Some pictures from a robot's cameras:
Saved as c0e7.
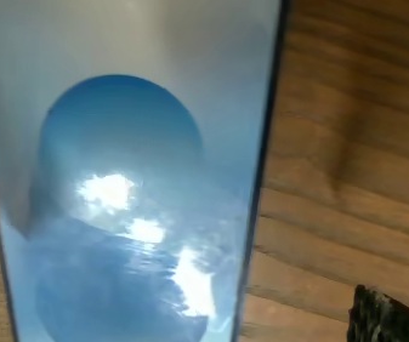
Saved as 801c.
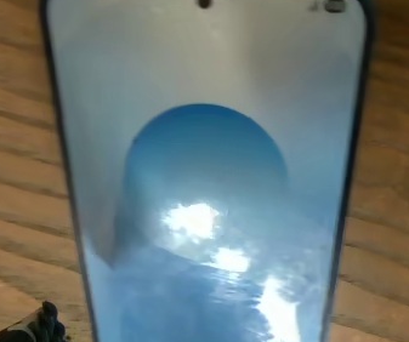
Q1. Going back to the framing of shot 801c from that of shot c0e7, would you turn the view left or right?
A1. Left.

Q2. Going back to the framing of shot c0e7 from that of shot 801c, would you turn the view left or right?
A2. Right.

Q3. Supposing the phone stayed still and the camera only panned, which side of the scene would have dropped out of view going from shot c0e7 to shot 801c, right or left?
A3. Right.

